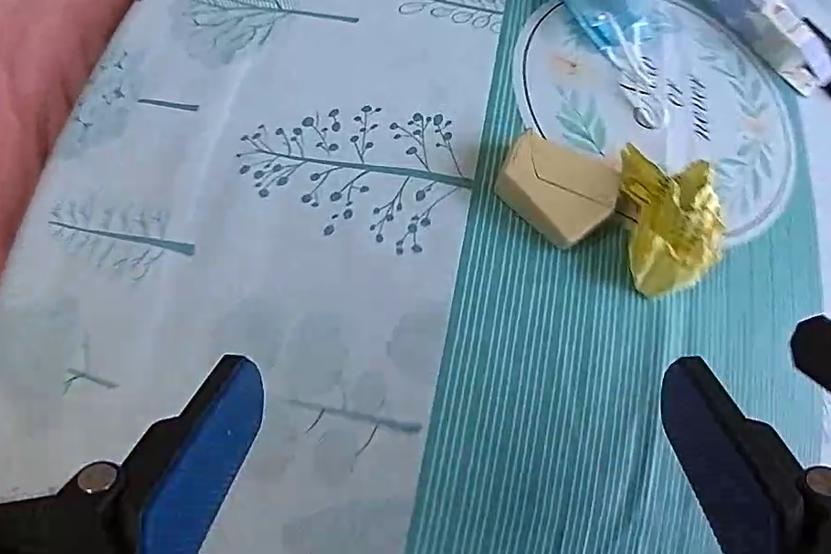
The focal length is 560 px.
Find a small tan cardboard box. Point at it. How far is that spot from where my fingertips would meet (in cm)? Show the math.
Where the fingertips would meet: at (453, 359), depth: about 13.1 cm
Small tan cardboard box: at (556, 191), depth: about 26.9 cm
Ahead = object depth - fingertip depth = 26.9 - 13.1 = 13.8 cm
Right of the fingertips: about 4.9 cm
Down from the fingertips: about -4.6 cm
Total distance = sqrt(ahead^2 + right^2 + down^2) = sqrt(13.8^2 + 4.9^2 + (-4.6)^2) = 15.3 cm
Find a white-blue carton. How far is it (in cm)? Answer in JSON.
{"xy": [769, 22], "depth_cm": 34.0}
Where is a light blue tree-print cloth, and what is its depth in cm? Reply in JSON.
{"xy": [294, 109], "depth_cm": 29.5}
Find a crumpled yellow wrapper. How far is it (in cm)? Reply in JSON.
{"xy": [673, 227], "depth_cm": 25.0}
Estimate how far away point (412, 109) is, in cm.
30.4
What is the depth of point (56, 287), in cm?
23.5
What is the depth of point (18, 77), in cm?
40.4
